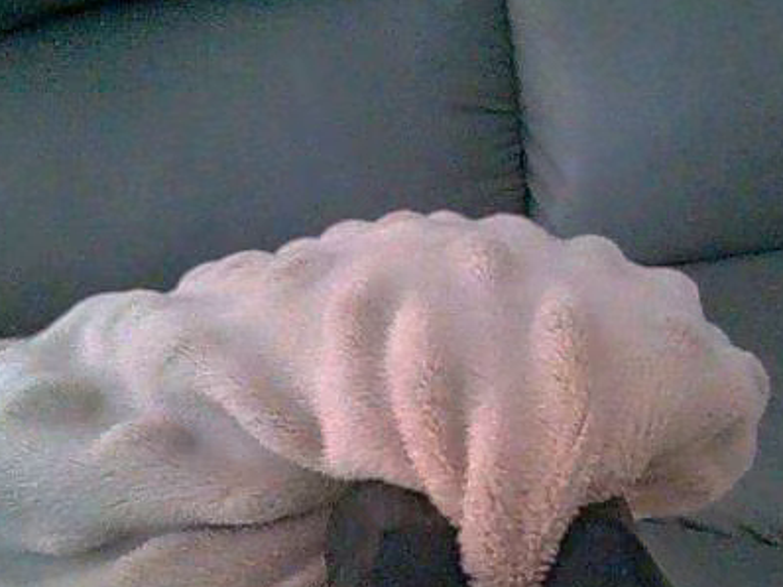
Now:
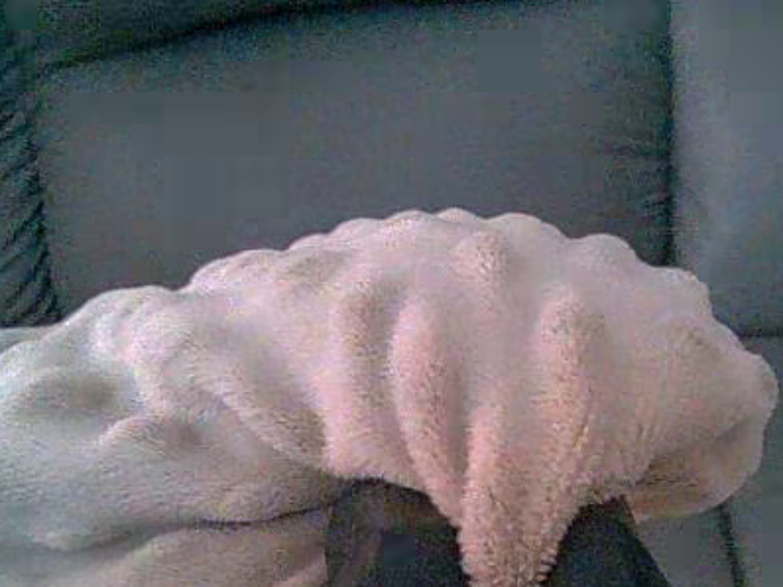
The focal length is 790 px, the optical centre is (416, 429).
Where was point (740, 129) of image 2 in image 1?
[578, 84]
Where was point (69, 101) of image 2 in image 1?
out of view
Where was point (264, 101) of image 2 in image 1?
[125, 85]
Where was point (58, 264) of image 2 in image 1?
out of view
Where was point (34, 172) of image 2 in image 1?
out of view
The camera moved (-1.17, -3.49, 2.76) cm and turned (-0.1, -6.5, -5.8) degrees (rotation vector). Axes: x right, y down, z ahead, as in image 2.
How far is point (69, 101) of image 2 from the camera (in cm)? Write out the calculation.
Match in image 1: out of view, so can't triangulate
Depth by eye ~ 63.0 cm
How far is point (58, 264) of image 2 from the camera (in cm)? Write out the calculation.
Match in image 1: out of view, so can't triangulate
Depth by eye ~ 66.3 cm
